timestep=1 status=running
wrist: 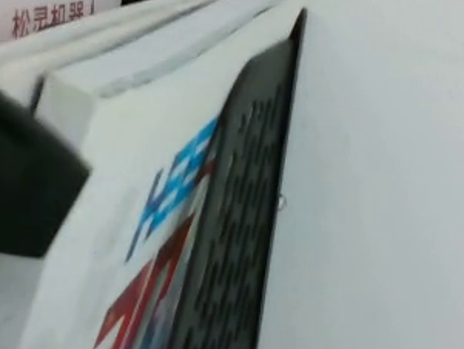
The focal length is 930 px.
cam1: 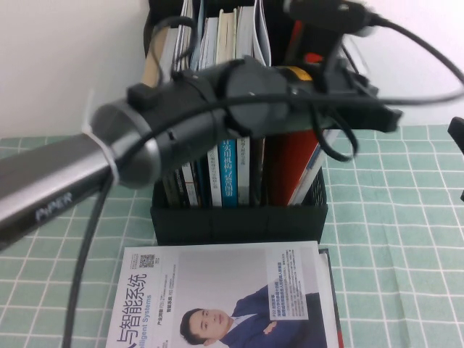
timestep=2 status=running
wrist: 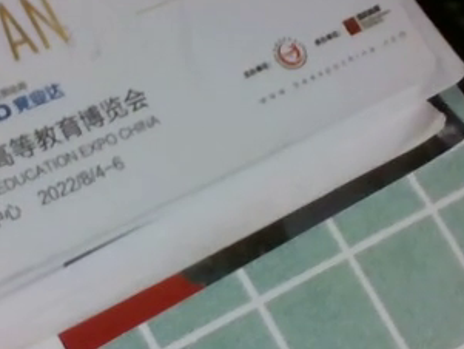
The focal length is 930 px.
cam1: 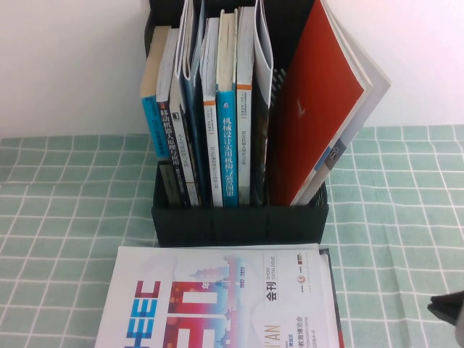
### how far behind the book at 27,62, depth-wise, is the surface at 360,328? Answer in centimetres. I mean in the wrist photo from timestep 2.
4.3 cm

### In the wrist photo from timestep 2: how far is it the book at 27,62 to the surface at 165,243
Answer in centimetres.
7.0 cm

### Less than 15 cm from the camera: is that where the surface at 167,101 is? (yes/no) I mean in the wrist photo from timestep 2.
no

